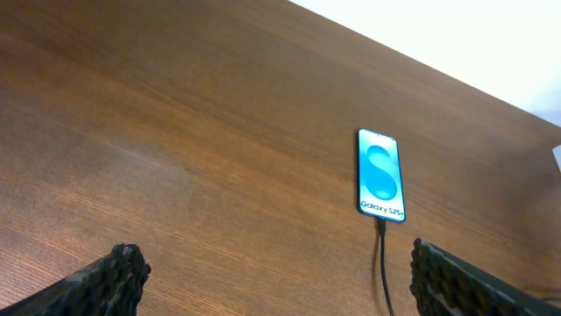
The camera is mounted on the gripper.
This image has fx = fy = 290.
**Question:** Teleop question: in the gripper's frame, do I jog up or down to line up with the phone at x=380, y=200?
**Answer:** Down.

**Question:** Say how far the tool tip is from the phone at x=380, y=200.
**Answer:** About 14.3 in.

